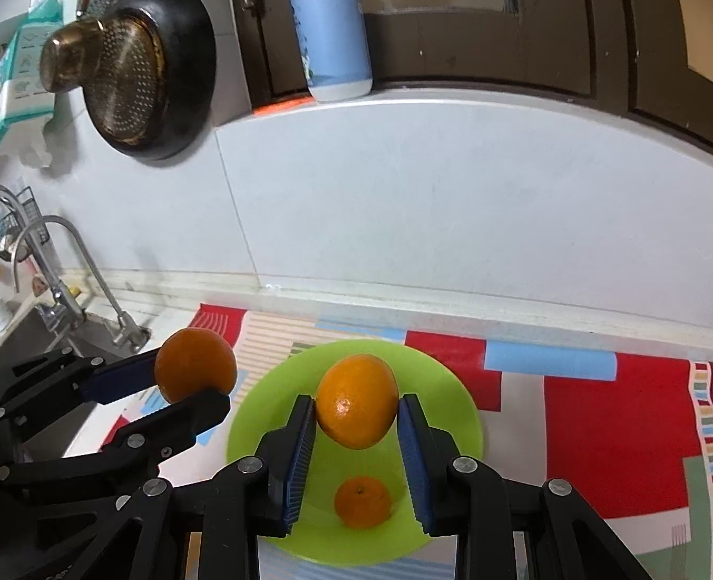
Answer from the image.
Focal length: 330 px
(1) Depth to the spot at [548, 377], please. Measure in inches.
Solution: 11.0 in from the camera.
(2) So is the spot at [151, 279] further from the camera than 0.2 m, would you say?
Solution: Yes.
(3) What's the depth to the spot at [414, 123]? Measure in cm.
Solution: Roughly 23.2 cm.
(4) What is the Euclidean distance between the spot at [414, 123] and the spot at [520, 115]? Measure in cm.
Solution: Just about 8.5 cm.
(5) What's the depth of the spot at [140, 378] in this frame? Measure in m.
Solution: About 0.130 m.
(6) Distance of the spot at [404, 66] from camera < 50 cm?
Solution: Yes.
